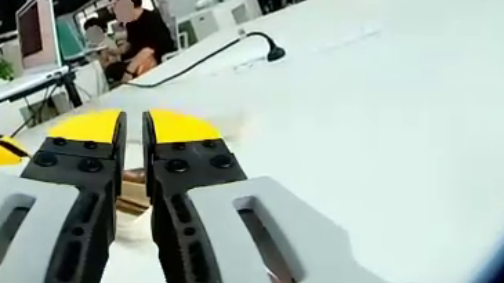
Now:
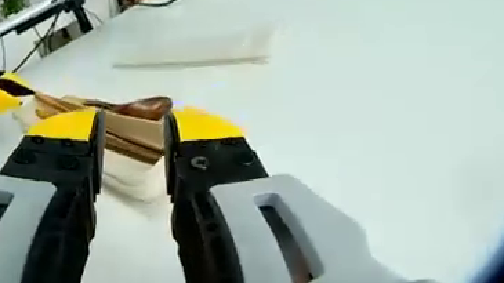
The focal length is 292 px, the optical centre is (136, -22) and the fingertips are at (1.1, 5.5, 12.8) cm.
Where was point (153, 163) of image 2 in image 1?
[141, 213]
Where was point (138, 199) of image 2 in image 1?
[133, 239]
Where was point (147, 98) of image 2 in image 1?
[135, 168]
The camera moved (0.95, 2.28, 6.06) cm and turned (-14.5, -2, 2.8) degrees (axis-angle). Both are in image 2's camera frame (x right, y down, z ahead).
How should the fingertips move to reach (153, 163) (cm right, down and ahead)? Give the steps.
Match in image 1: (141, 213)
Lens distortion: too large to triangulate
Depth ≈ 16.2 cm
Right of the camera ≈ 1.1 cm
Down from the camera ≈ 12.1 cm
Offset = (right, down, depth) - fingertips = (1.1, 12.1, 16.2) - (1.1, 5.5, 12.8) = (0.0, 6.6, 3.4) cm
Is that point where the fingertips would close? no
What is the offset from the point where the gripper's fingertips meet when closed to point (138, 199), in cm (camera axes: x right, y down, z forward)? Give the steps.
Match in image 1: (133, 239)
Lens distortion: too large to triangulate
Depth ≈ 13.6 cm
Right of the camera ≈ 0.1 cm
Down from the camera ≈ 13.1 cm
Offset = (right, down, depth) - fingertips = (0.1, 13.1, 13.6) - (1.1, 5.5, 12.8) = (-1.0, 7.6, 0.8) cm
Is that point where the fingertips would close? no
